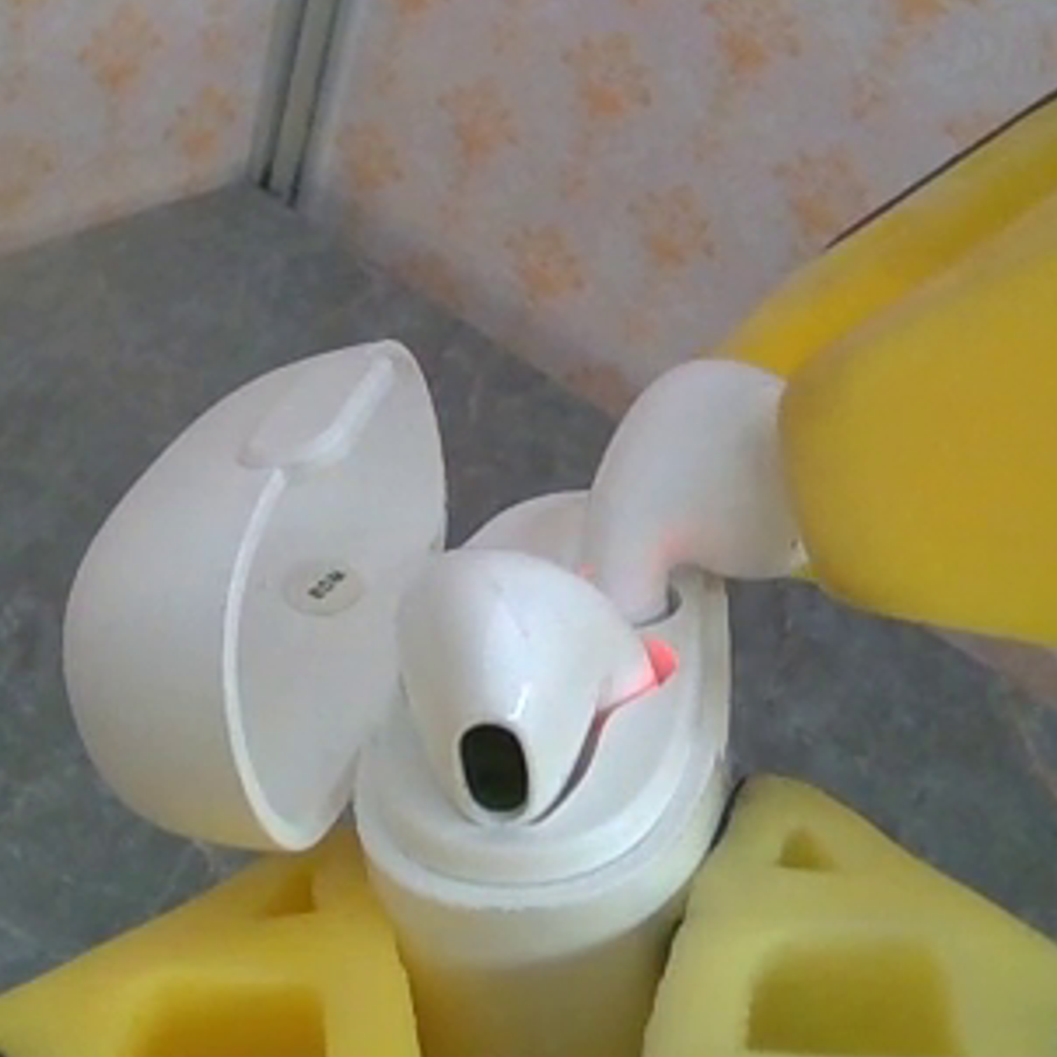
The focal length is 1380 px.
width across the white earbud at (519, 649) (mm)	13
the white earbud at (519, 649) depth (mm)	76
